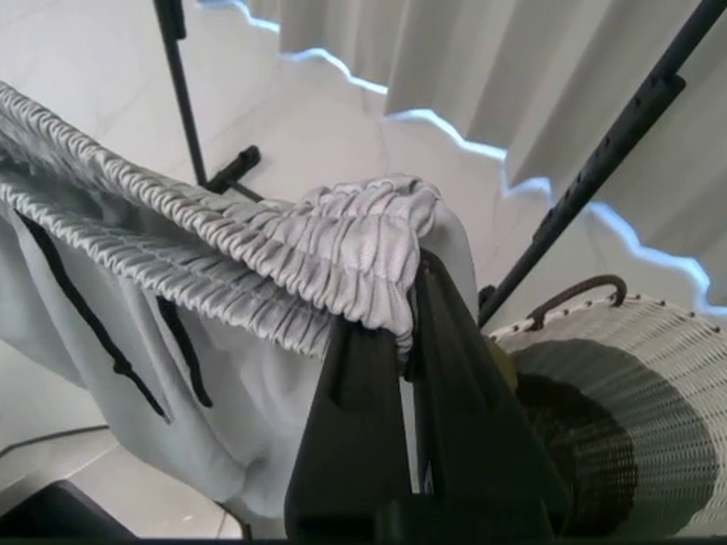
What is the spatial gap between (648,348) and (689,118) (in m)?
0.590

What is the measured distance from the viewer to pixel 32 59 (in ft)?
4.632

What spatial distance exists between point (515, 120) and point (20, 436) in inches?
53.28

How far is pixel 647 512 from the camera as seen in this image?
2.597 ft

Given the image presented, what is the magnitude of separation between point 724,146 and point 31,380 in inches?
59.55

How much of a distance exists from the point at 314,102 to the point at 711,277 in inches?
46.83

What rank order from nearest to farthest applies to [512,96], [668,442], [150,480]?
[150,480], [668,442], [512,96]

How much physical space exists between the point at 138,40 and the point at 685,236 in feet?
5.494

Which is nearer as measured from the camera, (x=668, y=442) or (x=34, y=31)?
(x=668, y=442)

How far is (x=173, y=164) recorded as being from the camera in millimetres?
1281

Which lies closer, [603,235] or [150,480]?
[150,480]

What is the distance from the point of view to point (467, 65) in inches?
51.24

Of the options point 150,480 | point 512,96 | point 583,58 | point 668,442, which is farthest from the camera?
point 512,96

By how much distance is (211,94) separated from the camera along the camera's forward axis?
1430 millimetres

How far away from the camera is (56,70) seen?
140.0cm

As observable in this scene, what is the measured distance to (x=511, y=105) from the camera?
4.273 ft

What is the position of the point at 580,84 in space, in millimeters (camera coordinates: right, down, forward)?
(492, -428, 1111)

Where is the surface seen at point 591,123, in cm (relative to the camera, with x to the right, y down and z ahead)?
(54.4, -35.7, 117.3)

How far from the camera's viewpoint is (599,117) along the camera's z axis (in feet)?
3.781

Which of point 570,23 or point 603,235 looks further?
point 603,235

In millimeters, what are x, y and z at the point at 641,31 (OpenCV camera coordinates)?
(559, -487, 986)

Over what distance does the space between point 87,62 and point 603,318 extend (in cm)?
154.5

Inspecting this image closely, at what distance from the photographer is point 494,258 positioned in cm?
126.6
